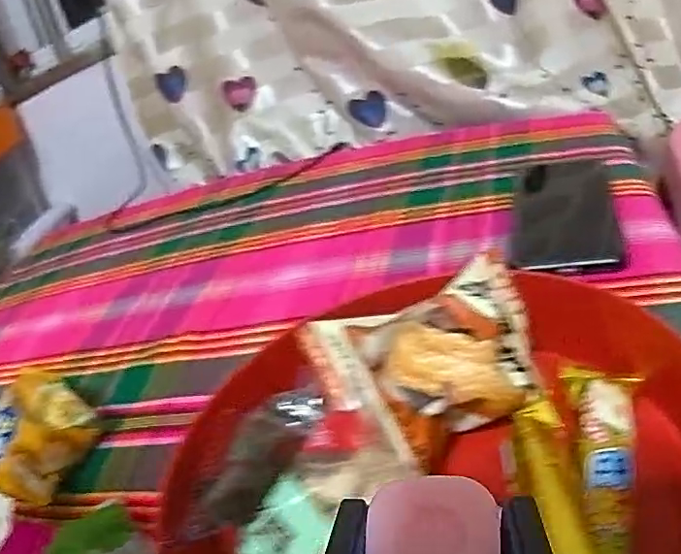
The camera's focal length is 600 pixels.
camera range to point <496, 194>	47.3cm
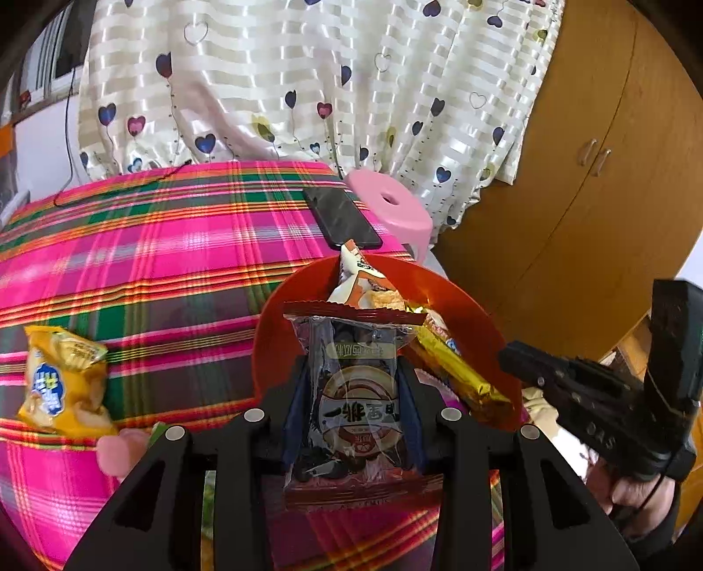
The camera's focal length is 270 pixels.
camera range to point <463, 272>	99.4cm
